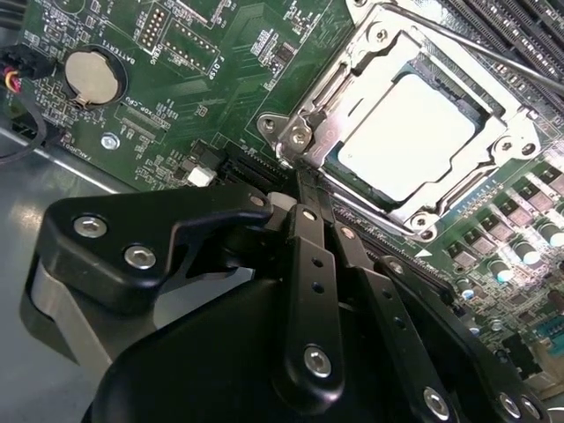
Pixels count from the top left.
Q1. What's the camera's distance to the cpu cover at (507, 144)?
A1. Looks like 5.5 inches.

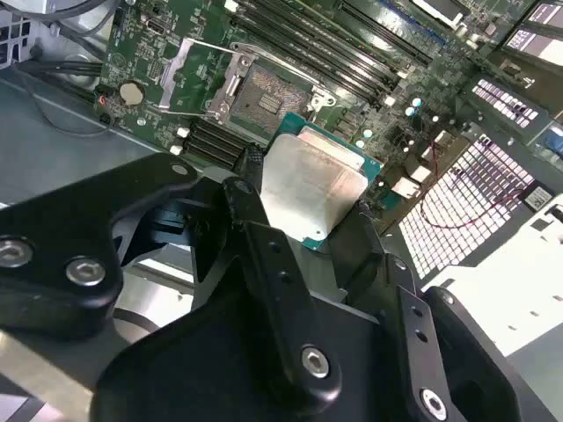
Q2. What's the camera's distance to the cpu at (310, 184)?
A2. Looks like 5.6 inches.

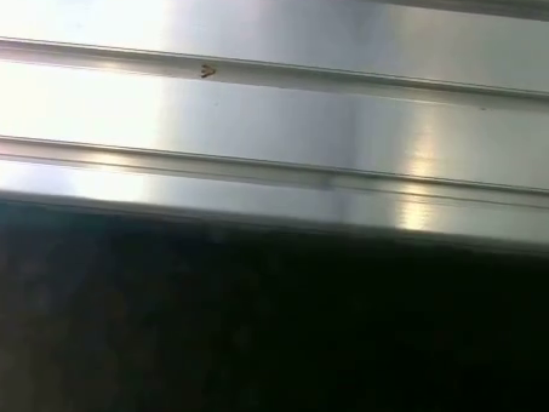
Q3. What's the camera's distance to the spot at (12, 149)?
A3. Looks like 7.5 inches.

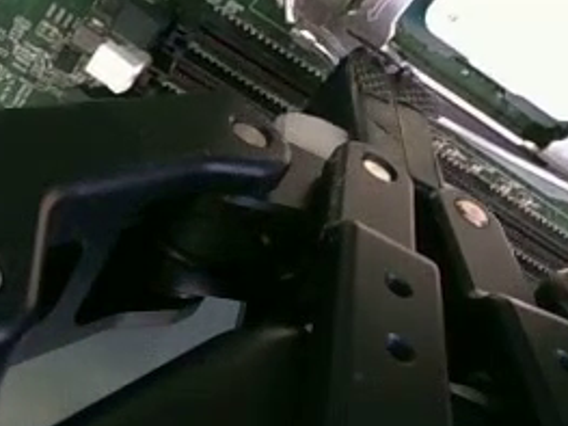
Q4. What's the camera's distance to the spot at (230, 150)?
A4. Looks like 4.1 inches.

